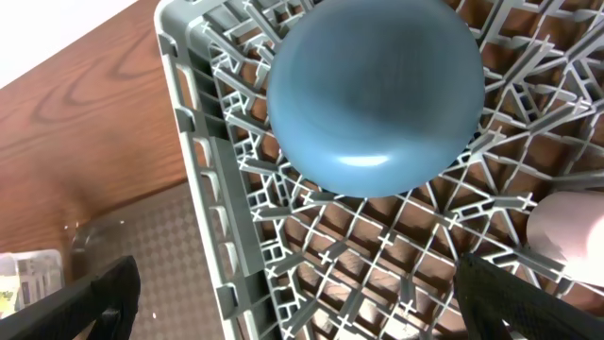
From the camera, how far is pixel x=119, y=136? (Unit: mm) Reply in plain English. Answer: The camera is separated from pixel x=119, y=136 by 484 millimeters.
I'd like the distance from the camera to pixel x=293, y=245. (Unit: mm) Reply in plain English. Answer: The camera is separated from pixel x=293, y=245 by 368 millimeters.
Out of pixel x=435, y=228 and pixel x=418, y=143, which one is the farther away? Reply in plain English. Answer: As for pixel x=435, y=228 and pixel x=418, y=143, the farther away is pixel x=435, y=228.
